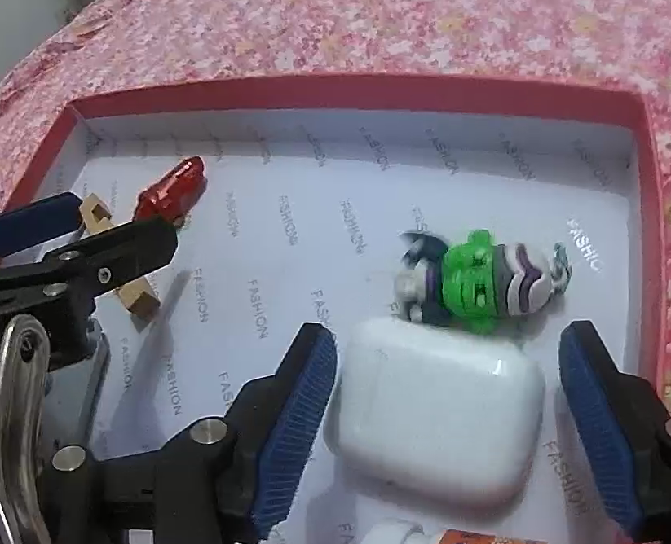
Question: which one is more distant the surface at column 616, row 269 or the surface at column 476, row 15
Reply in plain English.
Answer: Between the surface at column 616, row 269 and the surface at column 476, row 15, the one lying at greater depth is the surface at column 476, row 15.

Question: Is the surface at column 400, row 507 less than 30 centimetres out from the lens?
Answer: yes

Question: Is the surface at column 140, row 155 nearer to the camera than the surface at column 395, row 495, or the other way round? Reply in plain English.
Answer: Between the surface at column 395, row 495 and the surface at column 140, row 155, the one more in the foreground is the surface at column 395, row 495.

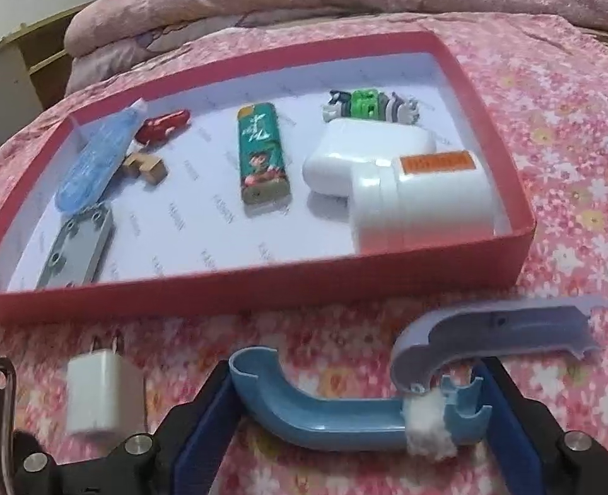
Question: which one is more distant the surface at column 222, row 300 or the surface at column 108, row 173
Reply in plain English.
Answer: Between the surface at column 222, row 300 and the surface at column 108, row 173, the one lying at greater depth is the surface at column 108, row 173.

Question: Is the surface at column 325, row 346 less than 31 centimetres out from the lens?
Answer: yes

Question: Is the surface at column 605, row 2 nearer to the camera than the surface at column 459, row 270, or the other way round? Reply in plain English.
Answer: Between the surface at column 459, row 270 and the surface at column 605, row 2, the one more in the foreground is the surface at column 459, row 270.

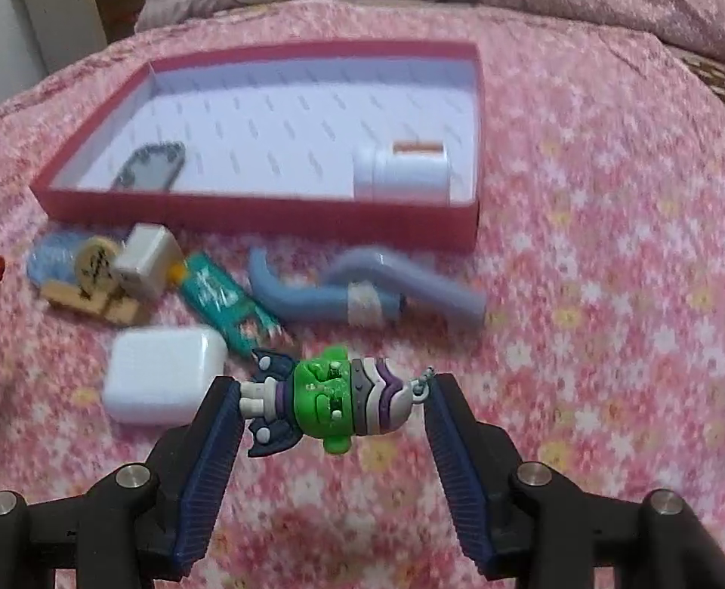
Question: which one is more distant the surface at column 598, row 161 or the surface at column 359, row 15
Reply in plain English.
Answer: Between the surface at column 598, row 161 and the surface at column 359, row 15, the one lying at greater depth is the surface at column 359, row 15.

Question: Is the surface at column 39, row 176 less than 59 centimetres out from the lens?
Answer: yes

Question: Is the surface at column 485, row 362 nearer to the camera than the surface at column 498, row 157, or the other way round? Reply in plain English.
Answer: Between the surface at column 498, row 157 and the surface at column 485, row 362, the one more in the foreground is the surface at column 485, row 362.

